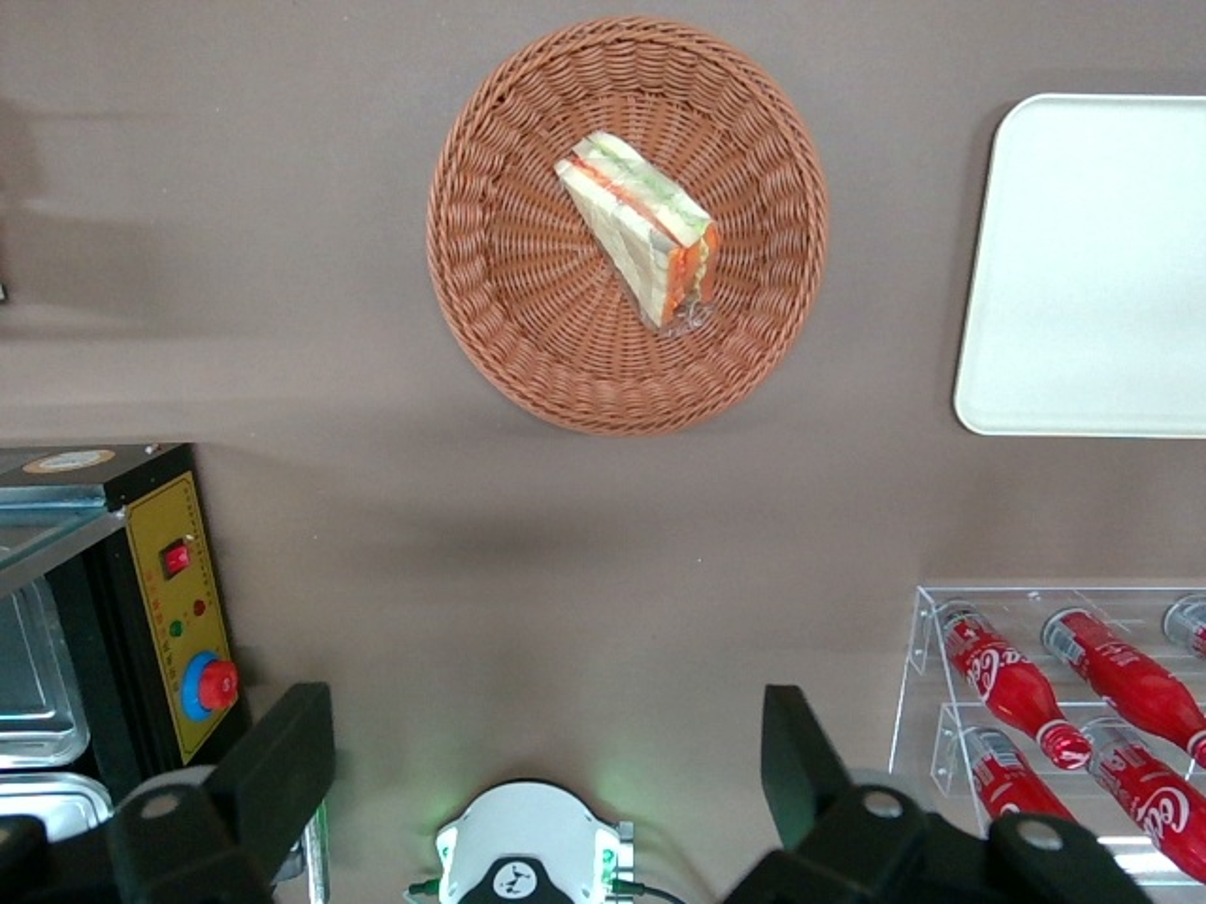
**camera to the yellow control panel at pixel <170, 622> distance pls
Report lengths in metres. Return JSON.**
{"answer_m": 0.584}

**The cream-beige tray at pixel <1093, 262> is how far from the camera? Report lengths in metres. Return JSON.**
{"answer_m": 0.585}

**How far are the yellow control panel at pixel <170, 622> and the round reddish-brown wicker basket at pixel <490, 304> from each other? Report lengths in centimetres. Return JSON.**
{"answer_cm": 36.3}

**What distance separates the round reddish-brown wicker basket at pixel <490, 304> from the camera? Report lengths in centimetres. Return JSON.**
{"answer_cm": 58.1}

